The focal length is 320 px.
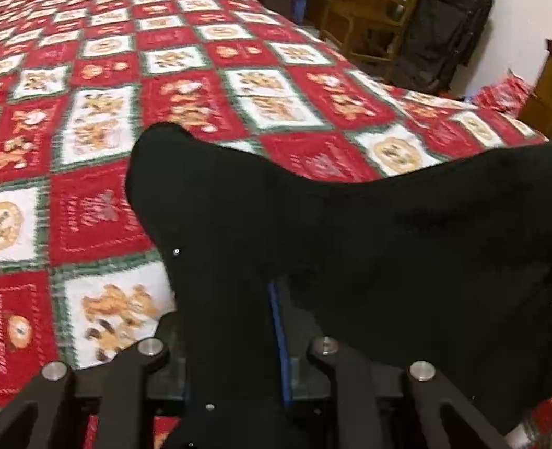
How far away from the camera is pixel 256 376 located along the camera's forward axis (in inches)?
3.09

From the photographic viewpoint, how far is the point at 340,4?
5.021 ft

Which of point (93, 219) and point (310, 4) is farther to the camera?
point (310, 4)

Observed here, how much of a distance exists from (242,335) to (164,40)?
0.484 m

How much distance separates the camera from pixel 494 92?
1.075 meters

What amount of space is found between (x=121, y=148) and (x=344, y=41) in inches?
66.56

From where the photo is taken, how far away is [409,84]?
5.468 feet

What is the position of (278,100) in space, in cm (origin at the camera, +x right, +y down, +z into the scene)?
(0.5, -13.8, 34.0)

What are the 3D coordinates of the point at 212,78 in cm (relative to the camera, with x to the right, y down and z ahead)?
(-7.4, -17.5, 35.0)

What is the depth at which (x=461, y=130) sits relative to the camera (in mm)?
355

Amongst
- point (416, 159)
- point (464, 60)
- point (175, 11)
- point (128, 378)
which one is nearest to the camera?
point (128, 378)

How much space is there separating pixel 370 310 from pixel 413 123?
30.6cm

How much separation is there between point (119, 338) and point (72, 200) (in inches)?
4.79

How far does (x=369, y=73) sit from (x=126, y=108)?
1.965 meters

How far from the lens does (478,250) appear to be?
0.131 m

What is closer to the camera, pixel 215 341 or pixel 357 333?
pixel 215 341

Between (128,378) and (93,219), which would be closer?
(128,378)

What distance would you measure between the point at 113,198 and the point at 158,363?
0.188 m

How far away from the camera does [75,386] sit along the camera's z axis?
2.32 inches

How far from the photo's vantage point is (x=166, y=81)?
13.18 inches

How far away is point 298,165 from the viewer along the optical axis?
0.891 ft

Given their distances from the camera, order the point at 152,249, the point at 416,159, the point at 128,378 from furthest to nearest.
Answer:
1. the point at 416,159
2. the point at 152,249
3. the point at 128,378

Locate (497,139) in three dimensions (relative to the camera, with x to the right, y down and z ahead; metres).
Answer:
(0.336, -0.117, 0.381)
